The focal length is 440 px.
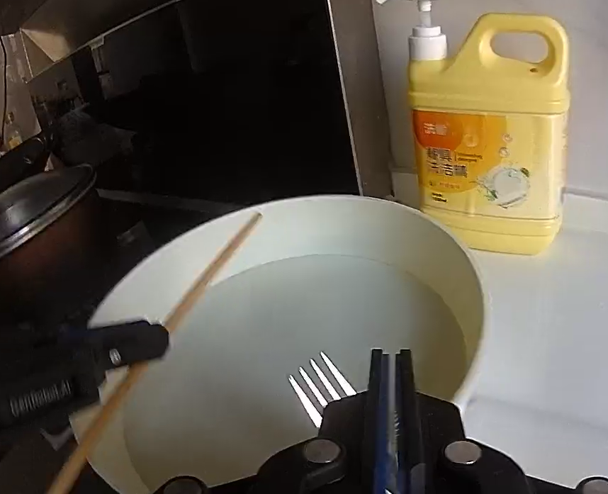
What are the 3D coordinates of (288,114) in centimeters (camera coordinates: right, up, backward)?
(-1.9, 13.9, -44.9)

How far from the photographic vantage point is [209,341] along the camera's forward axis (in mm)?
345

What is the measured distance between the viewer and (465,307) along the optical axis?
278 millimetres

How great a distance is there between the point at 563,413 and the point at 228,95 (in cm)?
45.9

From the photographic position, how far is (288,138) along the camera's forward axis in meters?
0.468

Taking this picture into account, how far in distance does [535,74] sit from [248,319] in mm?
302

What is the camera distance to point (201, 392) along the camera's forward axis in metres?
0.302

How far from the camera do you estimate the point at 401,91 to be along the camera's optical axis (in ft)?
1.478

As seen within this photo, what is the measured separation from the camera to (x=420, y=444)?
3.04 inches

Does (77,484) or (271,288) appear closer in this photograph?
(77,484)

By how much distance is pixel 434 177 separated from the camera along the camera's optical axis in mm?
376

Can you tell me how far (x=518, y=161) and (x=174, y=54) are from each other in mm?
425

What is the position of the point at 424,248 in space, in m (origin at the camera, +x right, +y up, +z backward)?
(0.092, -0.001, -0.326)

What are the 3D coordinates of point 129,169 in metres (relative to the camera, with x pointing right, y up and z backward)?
(-0.315, 0.138, -0.728)

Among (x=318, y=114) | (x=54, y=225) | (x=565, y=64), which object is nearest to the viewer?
(x=565, y=64)

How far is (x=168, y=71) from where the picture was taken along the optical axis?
52.6 centimetres

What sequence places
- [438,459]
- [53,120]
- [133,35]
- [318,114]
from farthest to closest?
[53,120] > [133,35] > [318,114] > [438,459]

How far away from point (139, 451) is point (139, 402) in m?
0.046

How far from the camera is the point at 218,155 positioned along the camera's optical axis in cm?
55.4

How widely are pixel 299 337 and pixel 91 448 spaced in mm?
183

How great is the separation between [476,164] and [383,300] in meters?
0.139

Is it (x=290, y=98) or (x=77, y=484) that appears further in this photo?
(x=290, y=98)

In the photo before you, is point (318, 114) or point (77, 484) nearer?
point (77, 484)
